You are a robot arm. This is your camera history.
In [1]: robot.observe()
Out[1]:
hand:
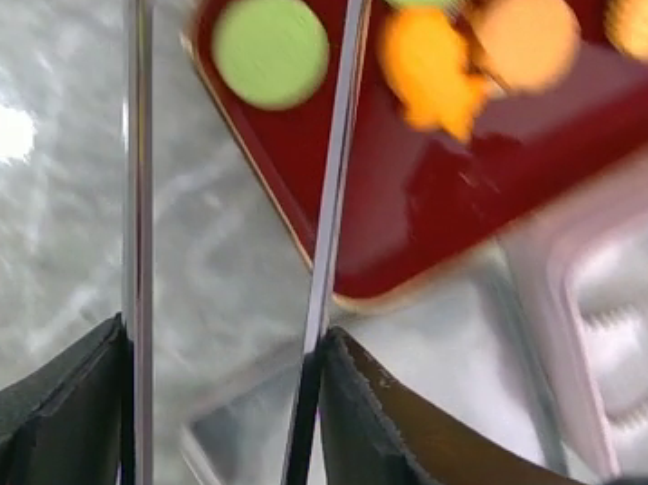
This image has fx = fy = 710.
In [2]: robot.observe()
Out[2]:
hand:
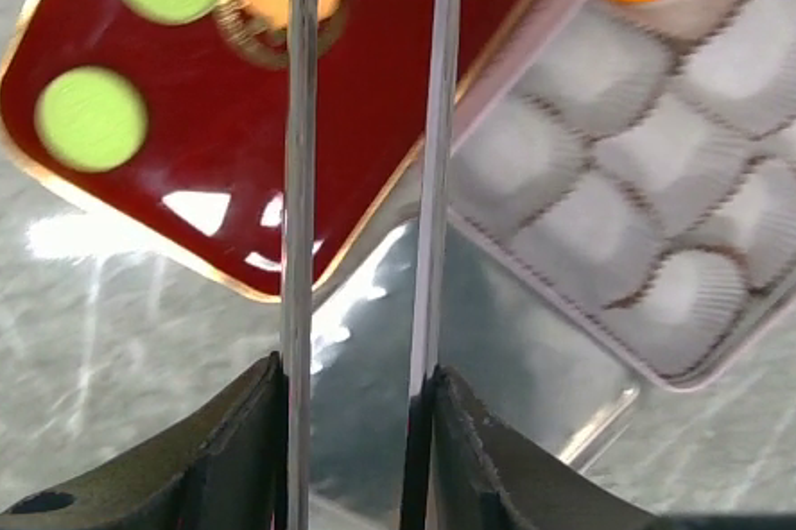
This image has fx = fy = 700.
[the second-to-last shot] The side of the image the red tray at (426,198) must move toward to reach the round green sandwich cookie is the left.
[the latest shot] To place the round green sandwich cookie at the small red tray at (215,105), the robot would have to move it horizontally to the right in the image.
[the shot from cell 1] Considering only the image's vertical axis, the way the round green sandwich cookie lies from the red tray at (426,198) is up.
